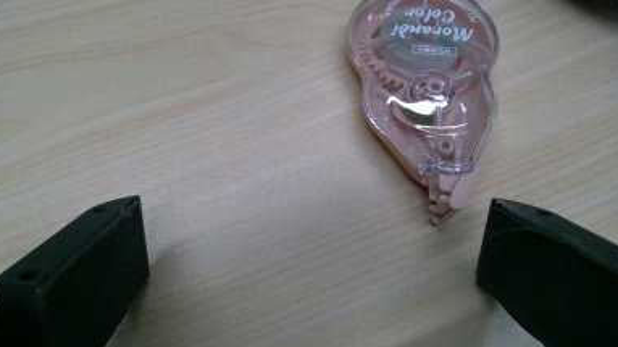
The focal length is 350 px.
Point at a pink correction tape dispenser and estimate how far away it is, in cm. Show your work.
Location: (425, 44)
Edges: (365, 112), (494, 112)
Apparent size = 494 - 365 = 129 px
Physical size: about 4.2 cm
Depth = focal length * physical size / apparent size = 350 * 4.2 / 129 = 11.4 cm
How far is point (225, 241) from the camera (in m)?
0.104
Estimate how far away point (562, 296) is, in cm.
6.7
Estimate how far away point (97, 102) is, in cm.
12.8
